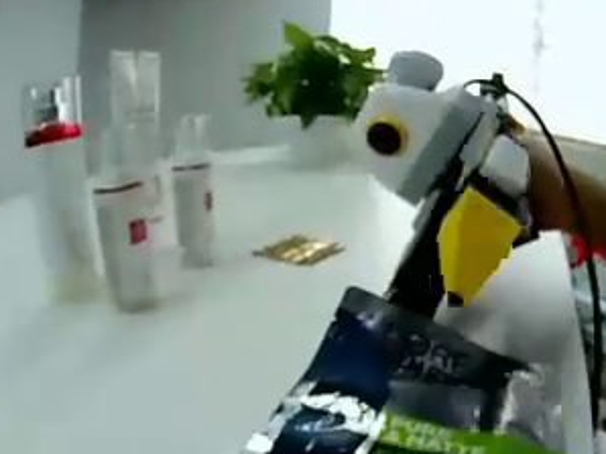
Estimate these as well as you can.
Q1. Depth to the spot at pixel x=208, y=306, please. Report lengths in centimeters.
A1. Looks like 27.9 cm.

Q2. For this image, determine the depth of the spot at pixel x=362, y=281. Report lengths in centimeters.
A2. The camera is 31.7 cm from the spot at pixel x=362, y=281.

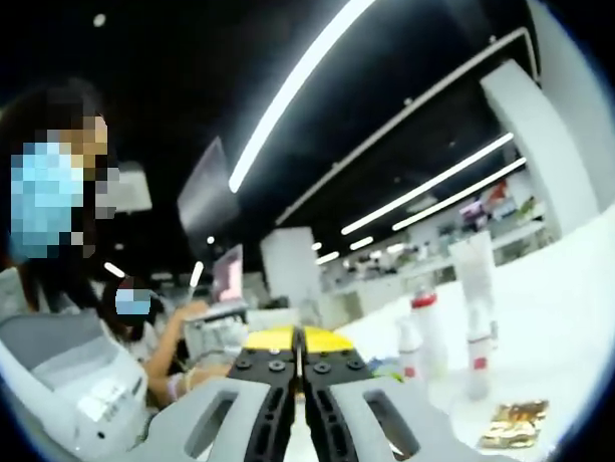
Q3. Depth to the spot at pixel x=349, y=134, please. Report lengths in centimeters.
A3. Looks like 292.3 cm.

Q4. For this image, determine the depth of the spot at pixel x=205, y=192. Report lengths in centimeters.
A4. The camera is 94.1 cm from the spot at pixel x=205, y=192.

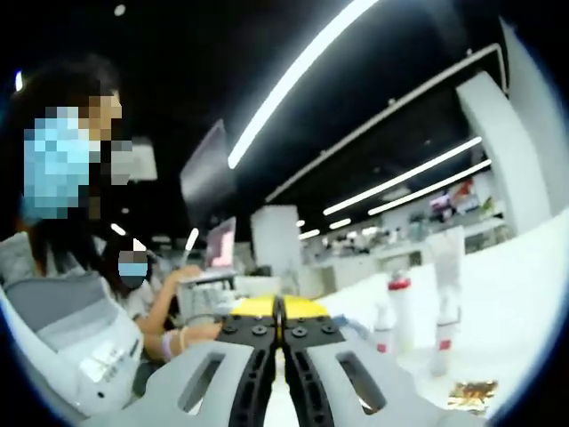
Q5. Depth to the spot at pixel x=330, y=272, please. Report lengths in centimeters.
A5. Looks like 348.8 cm.

Q6. For this image, determine the depth of the spot at pixel x=295, y=263. Report lengths in centimeters.
A6. The camera is 446.6 cm from the spot at pixel x=295, y=263.

